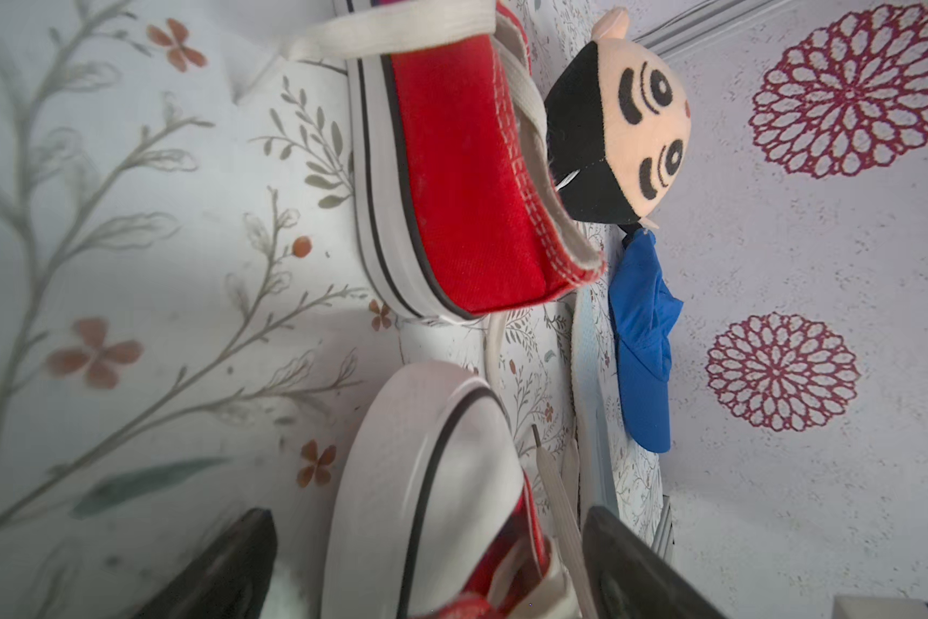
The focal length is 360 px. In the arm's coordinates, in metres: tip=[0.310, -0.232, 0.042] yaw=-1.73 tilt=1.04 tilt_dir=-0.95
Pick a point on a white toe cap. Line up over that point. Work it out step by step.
White toe cap: at (470, 482)
Where the gripper would land: (437, 525)
Gap right in the picture ≈ 0.011 m
Gap up in the picture ≈ 0.009 m
Picture right, in the arm's axes = (cos(yaw), sin(yaw)) = (cos(-1.73), sin(-1.73)) = (-0.159, -0.987)
Picture up, in the arm's axes = (-sin(yaw), cos(yaw)) = (0.987, -0.159)
Move = gap right × picture right + gap up × picture up = 0.011 × (-0.159, -0.987) + 0.009 × (0.987, -0.159) = (0.007, -0.012) m
New position = tip + move = (0.310, -0.232) + (0.007, -0.012) = (0.317, -0.244) m
Distance to move = √(0.007² + (-0.012)²) = 0.014 m
Lined up before the move (within 0.02 m)? 0.014 < 0.02, so yes
